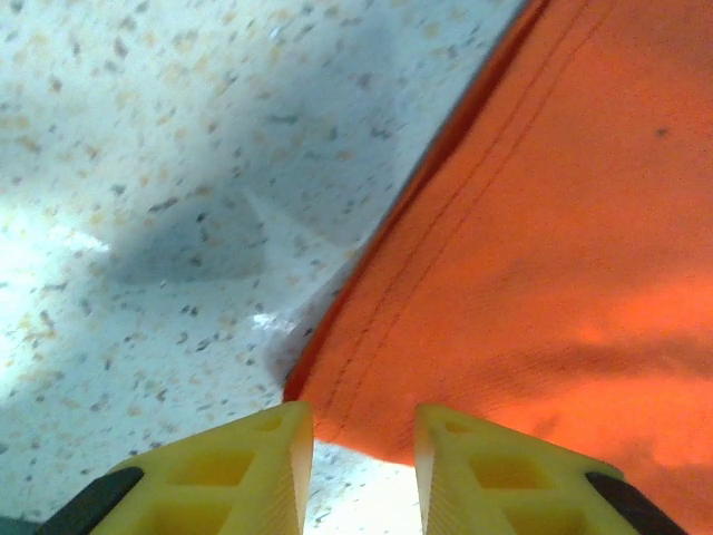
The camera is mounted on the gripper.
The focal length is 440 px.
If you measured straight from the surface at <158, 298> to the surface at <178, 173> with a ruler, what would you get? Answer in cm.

approximately 3.2 cm

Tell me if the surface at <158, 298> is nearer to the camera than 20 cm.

yep

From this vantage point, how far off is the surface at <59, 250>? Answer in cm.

approximately 10.0 cm

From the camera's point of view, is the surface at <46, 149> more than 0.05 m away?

yep

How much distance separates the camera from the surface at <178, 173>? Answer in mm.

approximately 101 mm

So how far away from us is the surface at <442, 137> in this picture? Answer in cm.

approximately 11.1 cm

